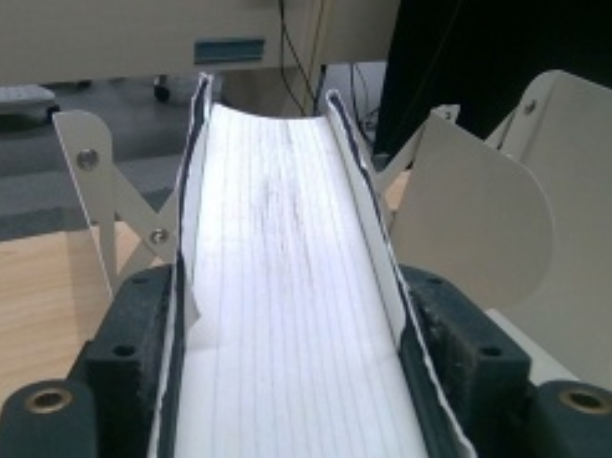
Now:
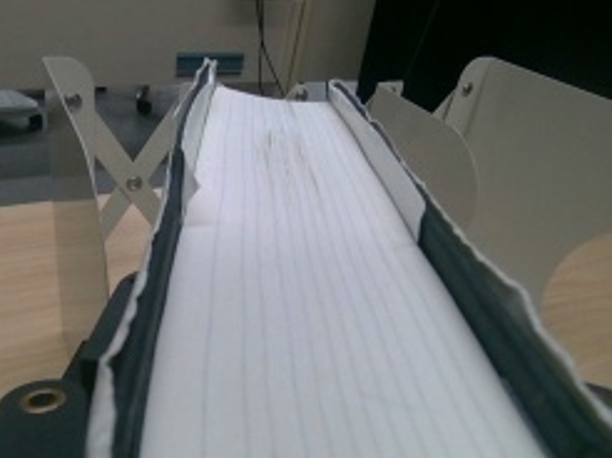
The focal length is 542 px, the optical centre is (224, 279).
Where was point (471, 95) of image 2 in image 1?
[534, 114]
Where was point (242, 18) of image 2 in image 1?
[262, 1]
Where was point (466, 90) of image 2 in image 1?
[528, 109]
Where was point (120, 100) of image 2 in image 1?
[138, 87]
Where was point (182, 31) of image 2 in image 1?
[200, 16]
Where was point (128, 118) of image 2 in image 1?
[146, 105]
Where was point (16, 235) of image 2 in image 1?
[32, 273]
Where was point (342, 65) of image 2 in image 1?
[366, 46]
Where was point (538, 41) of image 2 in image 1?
[582, 16]
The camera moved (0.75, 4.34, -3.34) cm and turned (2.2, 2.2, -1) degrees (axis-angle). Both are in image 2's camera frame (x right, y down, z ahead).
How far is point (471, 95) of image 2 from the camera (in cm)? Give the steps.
In image 1: (534, 114)
Lens distortion: small
With the camera's turn undone = (534, 114) rotated by (-2.2, -2.2, 1) degrees = (506, 145)
Shift in y = 145 - 95 = 50 px
Pixels from centre = 145 - 279 = -134 px
Depth = (focal length * move down - pixels from centre * move ahead) / shift = (542 * 4.34 - (-134) * (-3.34)) / 50 = (2352.28 - 447.56) / 50 = 1904.72 / 50 = 38.1 cm
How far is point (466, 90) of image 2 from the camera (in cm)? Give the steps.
In image 1: (528, 109)
Lens distortion: small
With the camera's turn undone = (528, 109) rotated by (-2.2, -2.2, 1) degrees = (501, 140)
Shift in y = 140 - 90 = 50 px
Pixels from centre = 140 - 279 = -139 px
Depth = (focal length * move down - pixels from centre * move ahead) / shift = (542 * 4.34 - (-139) * (-3.34)) / 50 = (2352.28 - 464.26) / 50 = 1888.02 / 50 = 37.8 cm
